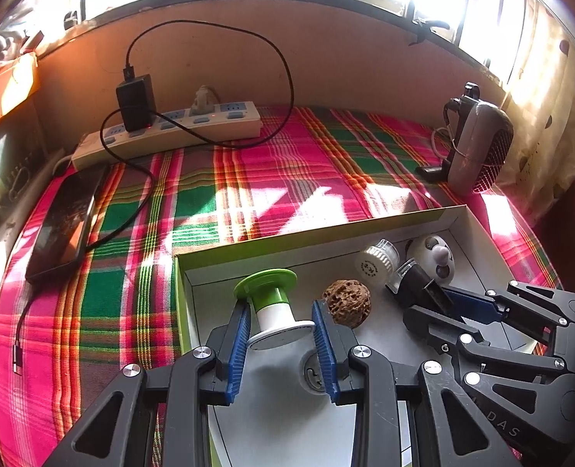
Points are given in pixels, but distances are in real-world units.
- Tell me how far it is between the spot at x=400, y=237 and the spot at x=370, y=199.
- ~2.2 inches
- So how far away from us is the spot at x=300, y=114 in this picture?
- That's 13.5 inches.
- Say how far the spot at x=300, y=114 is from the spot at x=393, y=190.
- Approximately 8.0 inches.
